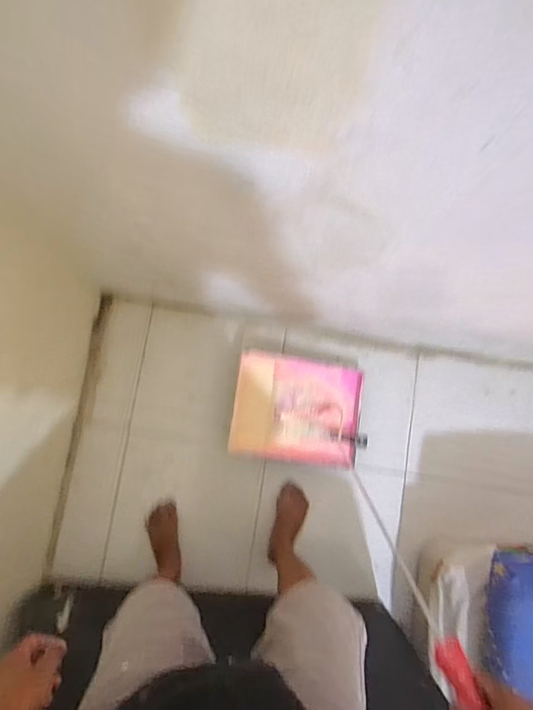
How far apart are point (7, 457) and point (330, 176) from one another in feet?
2.875

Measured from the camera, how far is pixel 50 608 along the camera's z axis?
103.7cm

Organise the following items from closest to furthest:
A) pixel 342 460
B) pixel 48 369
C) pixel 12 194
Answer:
pixel 12 194
pixel 48 369
pixel 342 460

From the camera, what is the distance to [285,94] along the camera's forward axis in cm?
35.7

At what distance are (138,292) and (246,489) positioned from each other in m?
0.646

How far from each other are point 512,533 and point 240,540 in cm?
77.4

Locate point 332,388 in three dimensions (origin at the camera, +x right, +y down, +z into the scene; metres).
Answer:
(0.187, 0.095, 1.190)

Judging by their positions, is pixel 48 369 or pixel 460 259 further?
pixel 460 259

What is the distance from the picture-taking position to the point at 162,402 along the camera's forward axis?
1.245 metres

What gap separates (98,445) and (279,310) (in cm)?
65.6

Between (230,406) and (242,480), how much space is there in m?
0.215

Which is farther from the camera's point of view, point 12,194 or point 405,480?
point 405,480

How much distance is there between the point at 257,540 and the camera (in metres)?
1.183

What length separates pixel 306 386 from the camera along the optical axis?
120.1cm

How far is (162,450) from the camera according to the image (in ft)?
4.053

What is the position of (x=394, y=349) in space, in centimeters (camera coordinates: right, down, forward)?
(38.7, -1.6, 126.2)

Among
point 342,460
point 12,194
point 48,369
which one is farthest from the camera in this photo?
point 342,460

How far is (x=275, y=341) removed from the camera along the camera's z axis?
1.253 m

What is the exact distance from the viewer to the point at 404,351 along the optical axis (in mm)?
1258

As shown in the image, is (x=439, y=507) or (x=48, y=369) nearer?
(x=48, y=369)

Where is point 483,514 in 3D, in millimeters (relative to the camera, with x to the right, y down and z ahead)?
(635, 469, 1225)

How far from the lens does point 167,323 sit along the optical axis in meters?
1.254

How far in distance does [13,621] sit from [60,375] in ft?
1.982
